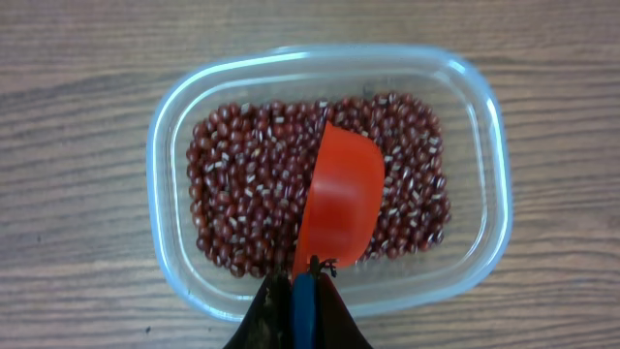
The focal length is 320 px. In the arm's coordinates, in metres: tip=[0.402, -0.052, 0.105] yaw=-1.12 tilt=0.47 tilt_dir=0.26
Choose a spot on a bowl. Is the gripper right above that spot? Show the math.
Bowl: at (300, 73)
Going straight down, the gripper lands at: (294, 242)
Error right in the image ~ 0.001 m
Error up in the image ~ 0.082 m
Image right, in the arm's axes = (cos(yaw), sin(yaw)) = (cos(-1.12), sin(-1.12)) = (0.436, -0.900)
Image up, in the arm's axes = (-sin(yaw), cos(yaw)) = (0.900, 0.436)
Move = error right * image right + error up * image up = 0.001 * (0.436, -0.900) + 0.082 * (0.900, 0.436) = (0.074, 0.035) m
Target = tip + move = (0.402, -0.052) + (0.074, 0.035) = (0.476, -0.017) m
Length of the move = sqrt(0.074**2 + 0.035**2) = 0.082 m
Lined up (within 0.02 m)? 0.082 >= 0.02, so no
